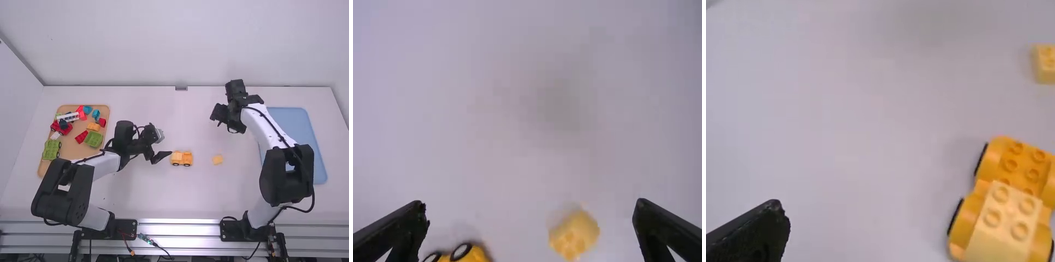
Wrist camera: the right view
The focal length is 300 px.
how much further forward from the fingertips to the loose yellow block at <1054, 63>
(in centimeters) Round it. ~19 cm
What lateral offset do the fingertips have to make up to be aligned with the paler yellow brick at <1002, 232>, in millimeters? right: 42 mm
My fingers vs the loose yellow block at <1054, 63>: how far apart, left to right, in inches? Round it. right: 5 in
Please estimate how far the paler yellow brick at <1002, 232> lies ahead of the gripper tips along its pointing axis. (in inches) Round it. ~2 in
